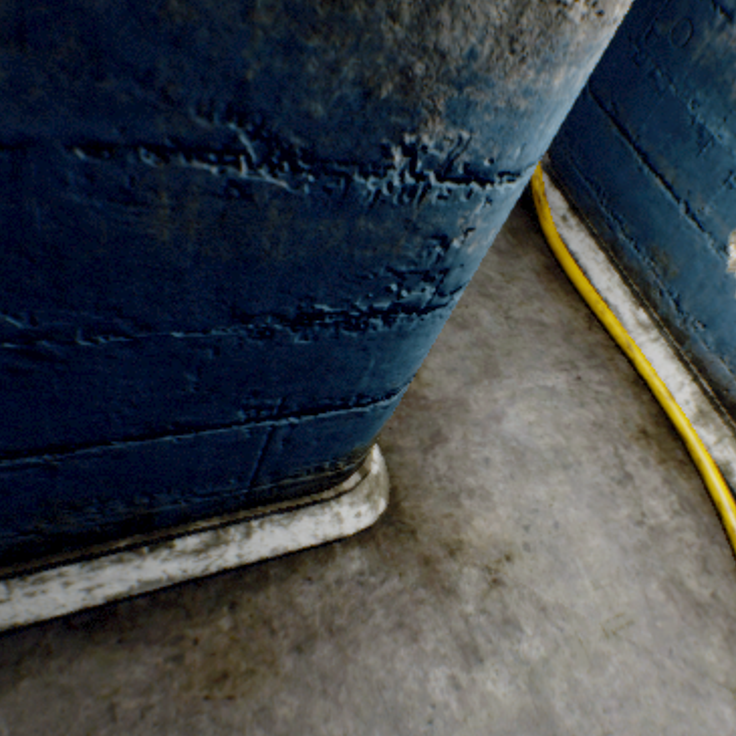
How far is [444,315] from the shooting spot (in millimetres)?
1403

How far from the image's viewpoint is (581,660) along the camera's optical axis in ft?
6.34

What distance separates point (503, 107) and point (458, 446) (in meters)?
1.54

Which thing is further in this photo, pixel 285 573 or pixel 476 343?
pixel 476 343

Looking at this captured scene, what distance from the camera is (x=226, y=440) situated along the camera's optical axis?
4.74 feet

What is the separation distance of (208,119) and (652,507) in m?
2.24

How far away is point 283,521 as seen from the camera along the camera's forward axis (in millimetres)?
1839

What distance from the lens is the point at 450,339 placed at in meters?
2.66

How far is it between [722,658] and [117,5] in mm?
2456

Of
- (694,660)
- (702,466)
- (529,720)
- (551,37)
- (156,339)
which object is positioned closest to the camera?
(551,37)

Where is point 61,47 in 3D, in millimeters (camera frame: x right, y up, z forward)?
(-294, 316, 711)

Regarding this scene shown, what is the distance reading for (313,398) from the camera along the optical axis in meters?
1.43

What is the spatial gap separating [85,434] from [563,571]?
5.13ft

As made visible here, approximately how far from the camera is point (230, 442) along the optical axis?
1.46 meters

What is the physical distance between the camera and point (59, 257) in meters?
0.92

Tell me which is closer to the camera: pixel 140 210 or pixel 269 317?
pixel 140 210

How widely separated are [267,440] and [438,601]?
32.2 inches

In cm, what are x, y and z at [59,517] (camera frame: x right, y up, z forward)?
(-62, -31, 146)

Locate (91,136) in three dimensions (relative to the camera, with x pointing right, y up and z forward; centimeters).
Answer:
(-30, 26, 80)

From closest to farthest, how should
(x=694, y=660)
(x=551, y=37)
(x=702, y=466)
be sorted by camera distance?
(x=551, y=37)
(x=694, y=660)
(x=702, y=466)

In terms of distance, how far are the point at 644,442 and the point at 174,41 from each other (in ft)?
8.02

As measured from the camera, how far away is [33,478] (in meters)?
1.31

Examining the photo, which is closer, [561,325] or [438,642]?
[438,642]
